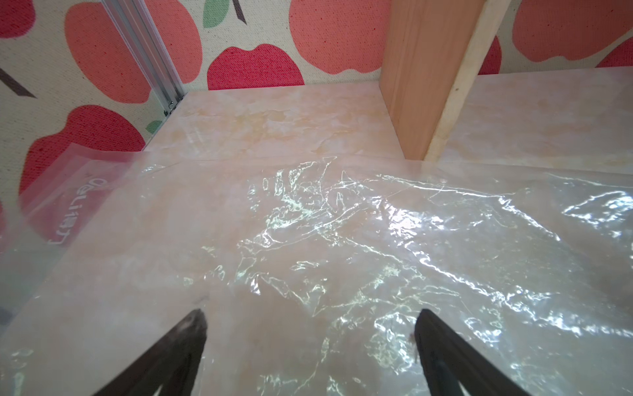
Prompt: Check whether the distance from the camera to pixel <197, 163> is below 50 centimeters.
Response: Yep

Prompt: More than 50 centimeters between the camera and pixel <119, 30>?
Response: Nope

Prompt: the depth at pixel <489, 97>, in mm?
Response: About 311 millimeters

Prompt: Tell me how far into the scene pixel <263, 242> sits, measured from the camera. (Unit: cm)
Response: About 20 centimeters

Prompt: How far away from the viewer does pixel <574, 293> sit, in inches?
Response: About 6 inches

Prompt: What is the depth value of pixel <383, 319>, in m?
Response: About 0.15 meters

